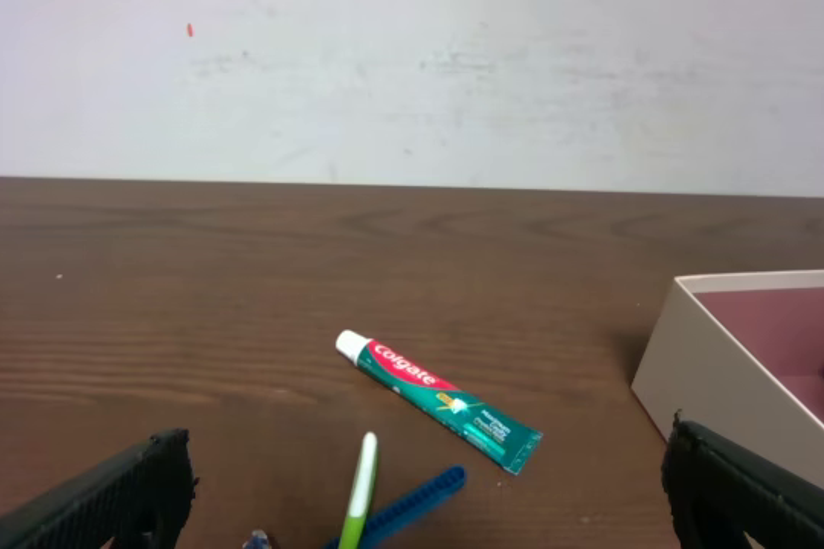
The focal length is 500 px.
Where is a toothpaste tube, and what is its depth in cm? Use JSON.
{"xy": [481, 424], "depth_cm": 28.9}
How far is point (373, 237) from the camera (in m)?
0.50
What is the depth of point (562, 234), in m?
0.52
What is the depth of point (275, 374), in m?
0.33
